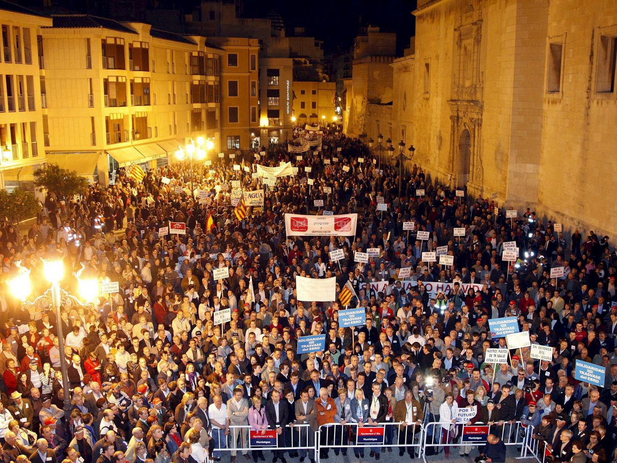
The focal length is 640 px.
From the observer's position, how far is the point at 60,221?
25.0 m

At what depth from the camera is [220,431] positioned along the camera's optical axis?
36.1 ft

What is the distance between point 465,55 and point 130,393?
94.4 feet

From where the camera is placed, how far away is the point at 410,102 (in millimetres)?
47369

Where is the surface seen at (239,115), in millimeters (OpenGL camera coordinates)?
(-6528, 10969, -61190)

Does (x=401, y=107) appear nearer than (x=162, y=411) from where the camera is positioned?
No

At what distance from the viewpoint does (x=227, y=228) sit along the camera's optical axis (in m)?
22.0

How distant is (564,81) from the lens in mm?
24259

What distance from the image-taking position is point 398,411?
10801mm

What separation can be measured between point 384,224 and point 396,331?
29.8 feet

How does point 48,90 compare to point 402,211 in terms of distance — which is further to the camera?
point 48,90

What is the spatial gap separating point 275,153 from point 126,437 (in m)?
41.2

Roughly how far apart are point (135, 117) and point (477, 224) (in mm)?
27513

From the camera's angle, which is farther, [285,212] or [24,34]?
[24,34]

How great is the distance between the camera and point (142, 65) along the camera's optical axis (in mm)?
42813

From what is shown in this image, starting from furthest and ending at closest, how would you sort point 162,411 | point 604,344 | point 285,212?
point 285,212, point 604,344, point 162,411

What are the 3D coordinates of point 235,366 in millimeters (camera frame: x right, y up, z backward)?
(-1325, -2462, -11754)

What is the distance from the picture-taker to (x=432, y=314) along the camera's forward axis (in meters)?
13.6

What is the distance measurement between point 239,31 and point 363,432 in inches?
2532

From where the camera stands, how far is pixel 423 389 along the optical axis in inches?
444

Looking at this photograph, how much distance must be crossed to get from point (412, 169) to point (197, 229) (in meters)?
27.4

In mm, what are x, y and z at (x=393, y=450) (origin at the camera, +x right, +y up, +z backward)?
(1496, -3847, -11332)

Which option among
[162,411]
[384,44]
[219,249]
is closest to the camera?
[162,411]
